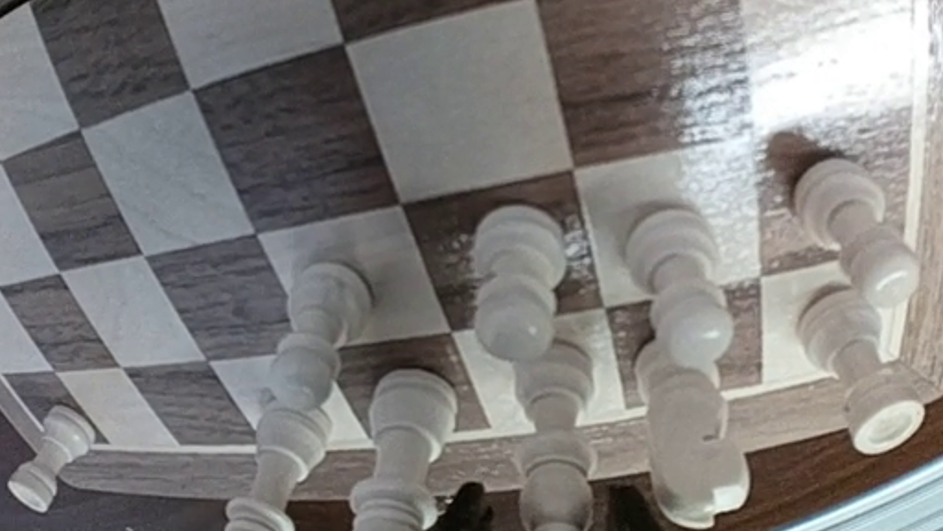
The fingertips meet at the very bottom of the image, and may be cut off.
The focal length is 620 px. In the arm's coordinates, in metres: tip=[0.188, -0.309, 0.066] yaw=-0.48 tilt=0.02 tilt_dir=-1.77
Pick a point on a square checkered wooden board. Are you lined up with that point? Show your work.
Square checkered wooden board: pixel (597, 6)
Going straight down, the gripper lands at: (550, 511)
Error right in the image ≈ 0.007 m
Error up in the image ≈ 0.073 m
Image right, in the arm's axes = (cos(yaw), sin(yaw)) = (cos(-0.48), sin(-0.48)) = (0.887, -0.462)
Image up, in the arm's axes = (-sin(yaw), cos(yaw)) = (0.462, 0.887)
Move = error right × image right + error up × image up = 0.007 × (0.887, -0.462) + 0.073 × (0.462, 0.887) = (0.040, 0.062) m
Target = tip + move = (0.188, -0.309) + (0.040, 0.062) = (0.228, -0.247) m
Length of the move = √(0.040² + 0.062²) = 0.074 m
Lined up (within 0.02 m)? 0.074 ≥ 0.02, so no
